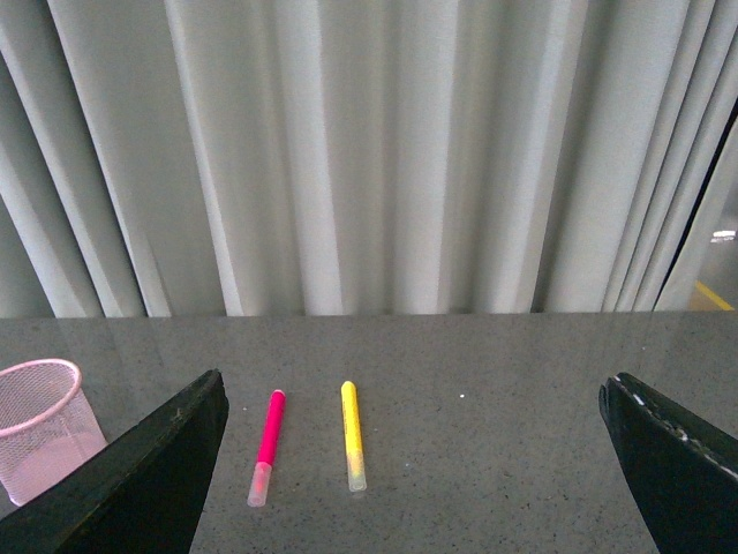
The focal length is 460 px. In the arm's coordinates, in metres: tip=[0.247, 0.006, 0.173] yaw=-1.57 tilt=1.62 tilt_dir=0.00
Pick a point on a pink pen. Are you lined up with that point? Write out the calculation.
Pink pen: pixel (266, 448)
Going straight down, the gripper lands: below the picture
Offset right in the picture ≈ -0.113 m
Offset up in the picture ≈ 0.238 m
Picture right, in the arm's axes = (cos(yaw), sin(yaw)) = (cos(-1.57), sin(-1.57)) = (0.001, -1.000)
Picture up, in the arm's axes = (-sin(yaw), cos(yaw)) = (1.000, 0.001)
Move = offset right × picture right + offset up × picture up = -0.113 × (0.001, -1.000) + 0.238 × (1.000, 0.001) = (0.238, 0.113) m
Goal = tip + move = (0.247, 0.006) + (0.238, 0.113) = (0.485, 0.119) m
Distance to move = √(0.238² + 0.113²) = 0.263 m
Lined up (within 0.02 m)? 0.263 ≥ 0.02, so no
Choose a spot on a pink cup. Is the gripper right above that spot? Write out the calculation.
Pink cup: pixel (39, 427)
Going straight down, the gripper lands: below the picture
Offset right in the picture ≈ -0.270 m
Offset up in the picture ≈ 0.185 m
Picture right, in the arm's axes = (cos(yaw), sin(yaw)) = (cos(-1.57), sin(-1.57)) = (0.001, -1.000)
Picture up, in the arm's axes = (-sin(yaw), cos(yaw)) = (1.000, 0.001)
Move = offset right × picture right + offset up × picture up = -0.270 × (0.001, -1.000) + 0.185 × (1.000, 0.001) = (0.185, 0.270) m
Goal = tip + move = (0.247, 0.006) + (0.185, 0.270) = (0.432, 0.276) m
Distance to move = √(0.185² + 0.270²) = 0.327 m
Lined up (within 0.02 m)? 0.327 ≥ 0.02, so no
